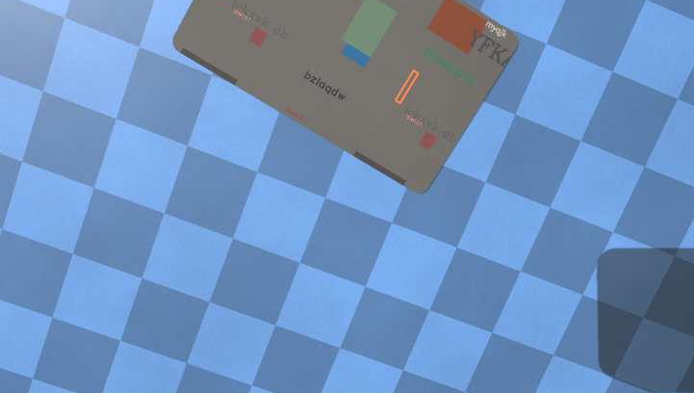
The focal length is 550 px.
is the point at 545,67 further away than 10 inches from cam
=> no
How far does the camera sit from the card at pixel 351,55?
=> 6.3 inches
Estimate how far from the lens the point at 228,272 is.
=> 6.7 inches
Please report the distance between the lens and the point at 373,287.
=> 6.8 inches
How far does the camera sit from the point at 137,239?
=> 6.5 inches
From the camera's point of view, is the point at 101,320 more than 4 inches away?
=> yes
